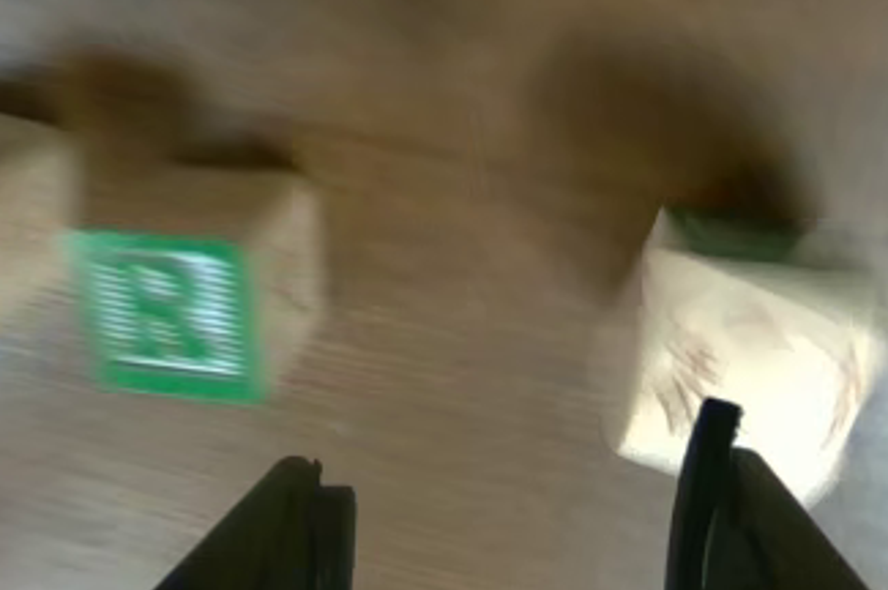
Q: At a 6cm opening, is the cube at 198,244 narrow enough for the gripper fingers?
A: Yes.
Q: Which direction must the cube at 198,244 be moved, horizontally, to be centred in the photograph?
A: Right.
